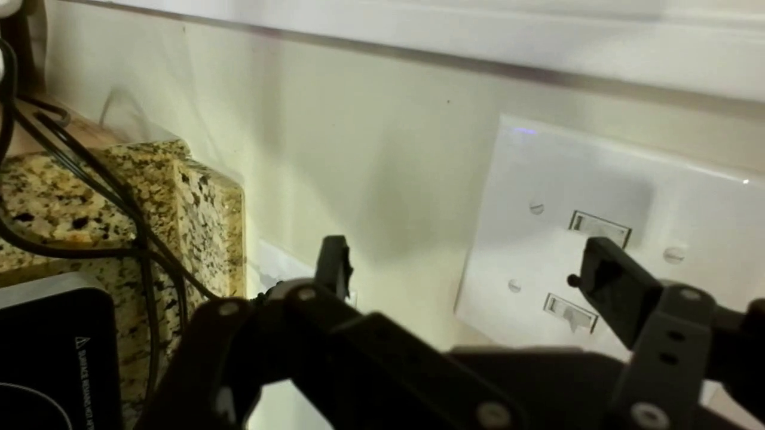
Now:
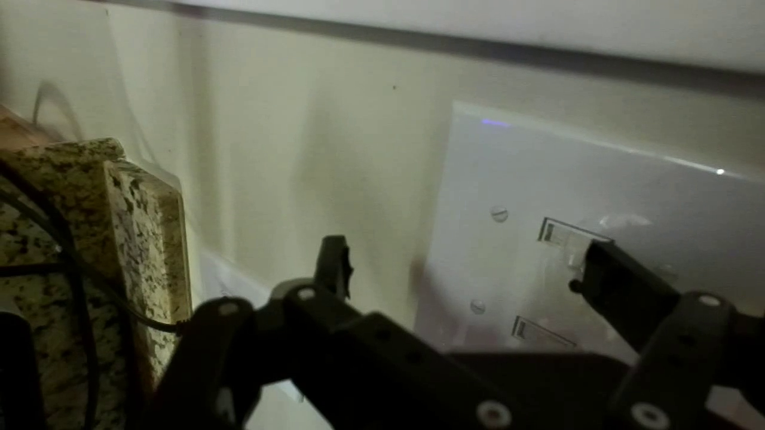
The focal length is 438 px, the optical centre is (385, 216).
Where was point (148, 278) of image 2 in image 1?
[209, 264]
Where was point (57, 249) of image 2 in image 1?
[132, 237]
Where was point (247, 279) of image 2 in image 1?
[303, 265]
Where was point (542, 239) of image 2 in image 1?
[572, 228]
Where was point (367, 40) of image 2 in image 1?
[427, 62]
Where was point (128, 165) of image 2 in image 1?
[195, 163]
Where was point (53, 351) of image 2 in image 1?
[122, 328]
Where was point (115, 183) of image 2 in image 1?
[184, 179]
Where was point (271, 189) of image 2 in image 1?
[331, 186]
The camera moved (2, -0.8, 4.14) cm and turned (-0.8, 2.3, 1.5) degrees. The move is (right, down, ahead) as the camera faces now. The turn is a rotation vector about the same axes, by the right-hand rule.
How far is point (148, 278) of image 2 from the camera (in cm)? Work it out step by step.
In image 1: (209, 264)
Lens distortion: small
Corrected for the turn = (209, 264) rotated by (0.8, -2.3, -1.5) degrees = (190, 263)
Parallax in x = 190 - 148 = 42 px
Pixels from centre = 190 - 385 = -195 px
Depth = (focal length * move right - pixels from centre * move ahead) / parallax = (438 * 2 - (-195) * 4.14) / 42 = (876 - (-807.3)) / 42 = 1683.3 / 42 = 40.1 cm
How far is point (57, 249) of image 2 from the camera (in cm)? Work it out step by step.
In image 1: (132, 237)
Lens distortion: small
Corrected for the turn = (132, 237) rotated by (0.8, -2.3, -1.5) degrees = (109, 238)
Parallax in x = 109 - 57 = 52 px
Pixels from centre = 109 - 385 = -276 px
Depth = (focal length * move right - pixels from centre * move ahead) / parallax = (438 * 2 - (-276) * 4.14) / 52 = (876 - (-1142.64)) / 52 = 2018.64 / 52 = 38.8 cm
